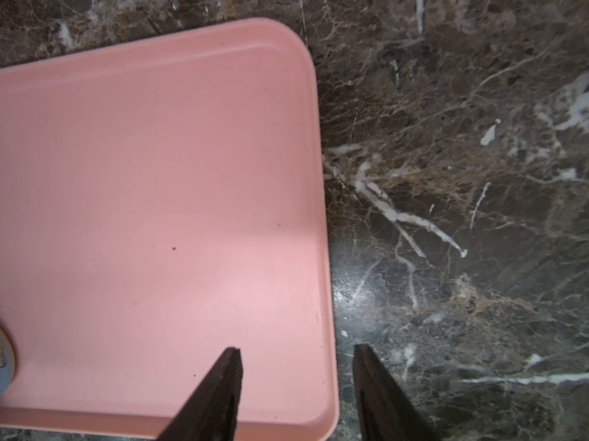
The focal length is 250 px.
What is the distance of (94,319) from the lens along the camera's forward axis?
0.675ft

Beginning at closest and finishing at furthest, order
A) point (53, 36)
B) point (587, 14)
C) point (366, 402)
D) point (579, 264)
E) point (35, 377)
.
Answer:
point (366, 402) → point (587, 14) → point (579, 264) → point (53, 36) → point (35, 377)

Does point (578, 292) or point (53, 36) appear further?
point (53, 36)

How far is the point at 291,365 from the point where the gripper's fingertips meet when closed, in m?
0.10

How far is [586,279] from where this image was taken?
14.6cm

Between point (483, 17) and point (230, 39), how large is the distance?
14.1cm

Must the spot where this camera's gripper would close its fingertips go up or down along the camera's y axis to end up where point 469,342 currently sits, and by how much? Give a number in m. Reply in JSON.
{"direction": "down", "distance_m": 0.027}

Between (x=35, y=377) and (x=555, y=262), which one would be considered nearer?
(x=555, y=262)

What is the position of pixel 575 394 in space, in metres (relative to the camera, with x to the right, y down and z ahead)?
(0.184, 0.107, 0.159)

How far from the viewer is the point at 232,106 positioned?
15.7 cm

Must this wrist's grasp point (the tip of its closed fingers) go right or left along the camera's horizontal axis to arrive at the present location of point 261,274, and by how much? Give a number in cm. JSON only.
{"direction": "left", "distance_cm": 2.3}

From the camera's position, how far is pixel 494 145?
0.14 meters

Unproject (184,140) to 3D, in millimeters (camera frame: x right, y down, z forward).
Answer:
(-74, -50, 167)

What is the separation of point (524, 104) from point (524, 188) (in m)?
0.04

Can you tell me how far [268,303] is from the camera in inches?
7.02

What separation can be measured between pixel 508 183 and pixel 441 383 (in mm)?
132

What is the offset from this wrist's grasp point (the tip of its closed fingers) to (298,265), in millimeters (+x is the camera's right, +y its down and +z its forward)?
(3, -21, 75)

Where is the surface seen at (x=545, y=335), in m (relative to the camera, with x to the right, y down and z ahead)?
(0.161, 0.069, 0.155)

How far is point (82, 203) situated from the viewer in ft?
0.62

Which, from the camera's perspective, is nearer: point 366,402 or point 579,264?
point 366,402

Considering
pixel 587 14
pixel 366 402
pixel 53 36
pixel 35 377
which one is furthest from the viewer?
pixel 35 377

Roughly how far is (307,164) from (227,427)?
0.413 feet

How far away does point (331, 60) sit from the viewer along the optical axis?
14.7 cm

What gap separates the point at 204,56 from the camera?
6.05 inches

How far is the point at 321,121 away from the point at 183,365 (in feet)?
0.67

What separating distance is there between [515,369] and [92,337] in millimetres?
319

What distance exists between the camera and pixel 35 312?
215 millimetres
